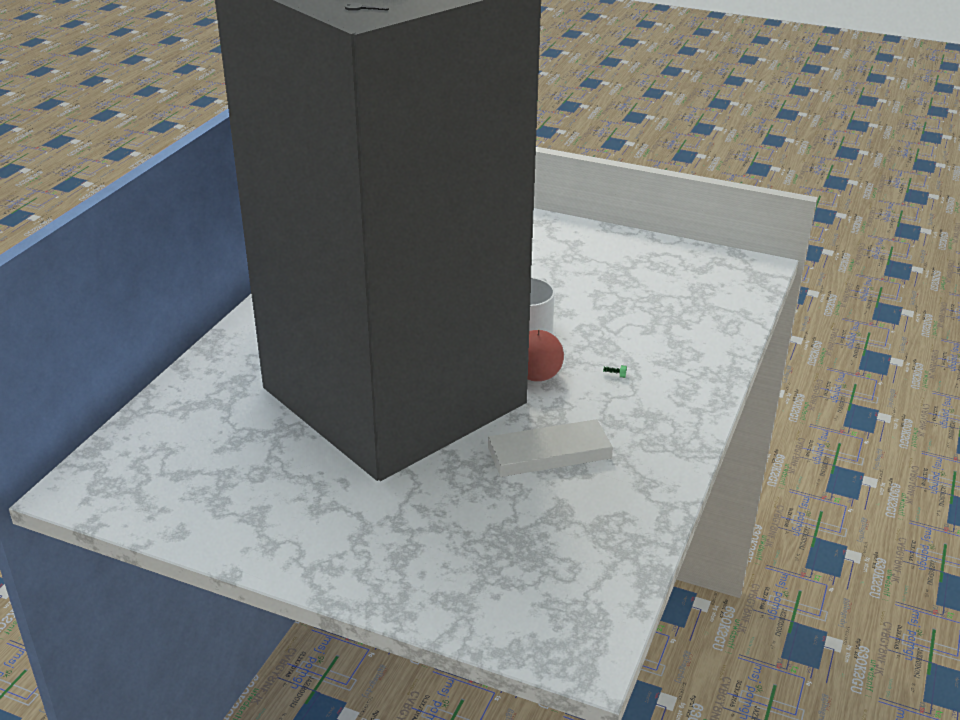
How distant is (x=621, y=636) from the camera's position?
133.7cm

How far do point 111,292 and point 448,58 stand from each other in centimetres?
63.6

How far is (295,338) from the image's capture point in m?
1.584

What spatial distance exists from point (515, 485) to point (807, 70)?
414.2cm

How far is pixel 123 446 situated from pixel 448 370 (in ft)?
1.548

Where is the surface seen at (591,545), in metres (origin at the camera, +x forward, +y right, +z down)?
(1.460, 0.140, 0.234)

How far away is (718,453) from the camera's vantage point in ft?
5.287

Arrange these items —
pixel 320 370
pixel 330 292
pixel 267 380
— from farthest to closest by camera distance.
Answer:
1. pixel 267 380
2. pixel 320 370
3. pixel 330 292

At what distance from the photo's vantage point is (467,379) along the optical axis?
5.207ft

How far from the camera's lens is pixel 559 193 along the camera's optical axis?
2.178m

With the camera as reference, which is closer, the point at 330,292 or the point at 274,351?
the point at 330,292

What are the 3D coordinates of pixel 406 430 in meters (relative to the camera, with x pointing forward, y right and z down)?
(1.548, -0.098, 0.094)

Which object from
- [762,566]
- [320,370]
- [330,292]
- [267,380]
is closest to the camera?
[330,292]

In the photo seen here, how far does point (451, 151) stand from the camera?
1377 millimetres

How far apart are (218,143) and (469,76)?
0.603 metres

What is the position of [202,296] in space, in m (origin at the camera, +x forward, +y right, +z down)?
(1.856, -0.445, -0.102)

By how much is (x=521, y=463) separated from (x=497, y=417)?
5.02 inches

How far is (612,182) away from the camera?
2.122 meters

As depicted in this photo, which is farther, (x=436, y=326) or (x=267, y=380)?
(x=267, y=380)

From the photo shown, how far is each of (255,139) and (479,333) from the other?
38.5 centimetres

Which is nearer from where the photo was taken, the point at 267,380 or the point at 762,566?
the point at 267,380

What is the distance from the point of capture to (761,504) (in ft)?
9.149

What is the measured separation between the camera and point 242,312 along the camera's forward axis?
190.4 cm
